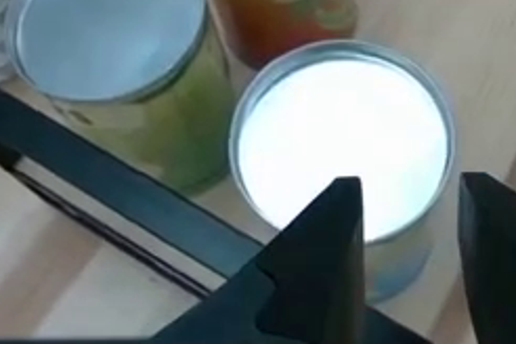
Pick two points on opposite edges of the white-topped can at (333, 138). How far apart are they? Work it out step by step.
Real size ≈ 6.9 cm
Edge pixels: (254, 78), (430, 211)
Apparent size = sqrt((430 - 254)^2 + (211 - 78)^2) = 221 px
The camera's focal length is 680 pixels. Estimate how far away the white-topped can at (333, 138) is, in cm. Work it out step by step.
Distance from the camera = focal length * real size / apparent size = 680 * 6.9 / 221 = 21.2 cm
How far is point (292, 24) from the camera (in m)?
0.288
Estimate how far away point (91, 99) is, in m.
0.217
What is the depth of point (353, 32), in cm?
33.8
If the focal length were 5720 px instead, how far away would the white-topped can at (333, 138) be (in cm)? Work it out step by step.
Distance from the camera = focal length * real size / apparent size = 5720 * 6.9 / 221 = 178.6 cm
